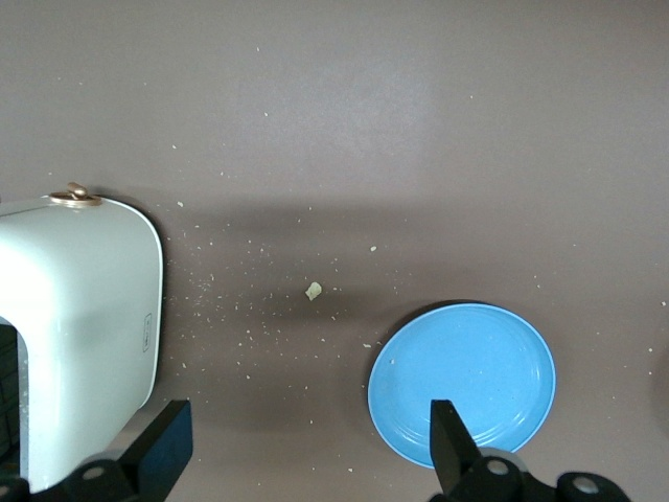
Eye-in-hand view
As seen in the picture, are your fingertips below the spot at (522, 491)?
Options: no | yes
no
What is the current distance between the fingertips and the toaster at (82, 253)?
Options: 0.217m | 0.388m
0.217m
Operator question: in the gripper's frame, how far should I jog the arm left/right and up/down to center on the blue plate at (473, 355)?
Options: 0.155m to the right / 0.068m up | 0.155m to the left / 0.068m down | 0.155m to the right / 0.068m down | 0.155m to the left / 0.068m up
0.155m to the right / 0.068m down
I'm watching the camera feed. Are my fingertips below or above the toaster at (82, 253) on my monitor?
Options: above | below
below
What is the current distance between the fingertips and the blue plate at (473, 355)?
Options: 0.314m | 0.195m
0.314m
